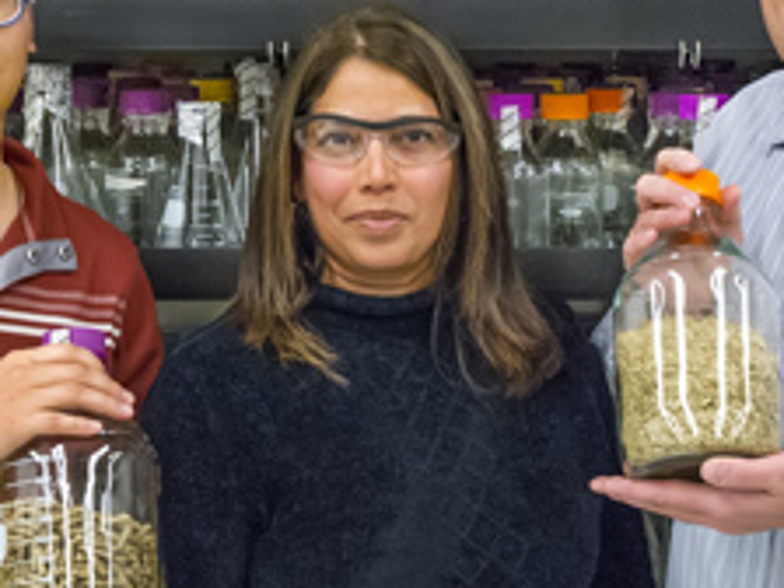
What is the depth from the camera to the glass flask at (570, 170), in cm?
184.2
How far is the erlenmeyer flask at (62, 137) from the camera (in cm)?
180.9
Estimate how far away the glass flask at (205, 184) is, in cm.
181.1
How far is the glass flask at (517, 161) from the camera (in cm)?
182.9
